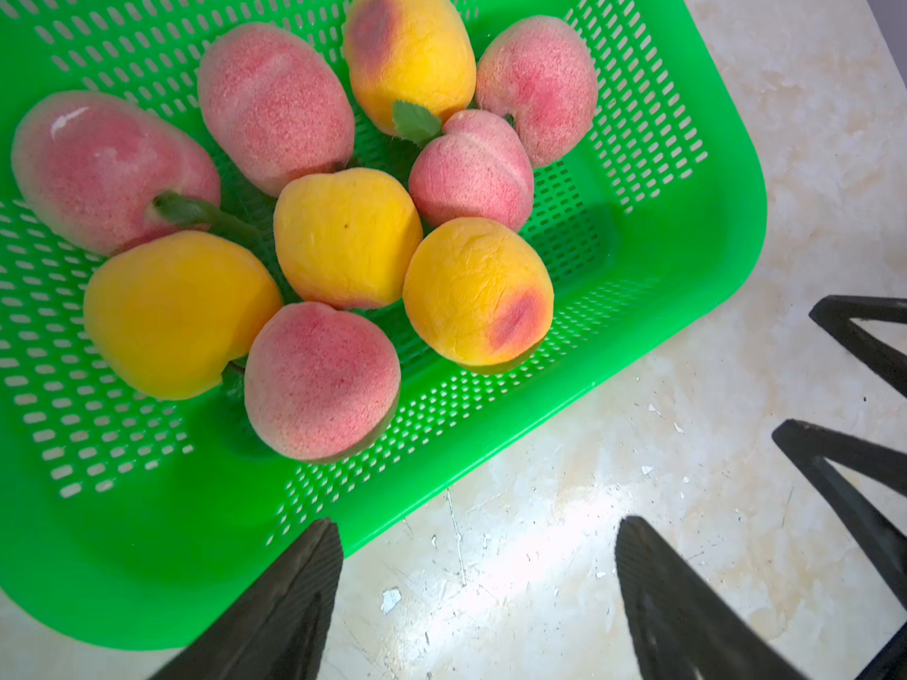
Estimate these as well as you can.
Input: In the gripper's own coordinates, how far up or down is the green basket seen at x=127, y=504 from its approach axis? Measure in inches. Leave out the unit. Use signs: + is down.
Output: 1.6
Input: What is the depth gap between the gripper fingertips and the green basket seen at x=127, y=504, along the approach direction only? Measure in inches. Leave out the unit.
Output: 1.7
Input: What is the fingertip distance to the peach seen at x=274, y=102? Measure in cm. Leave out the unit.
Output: 18.9
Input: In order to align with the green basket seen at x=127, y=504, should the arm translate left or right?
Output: left
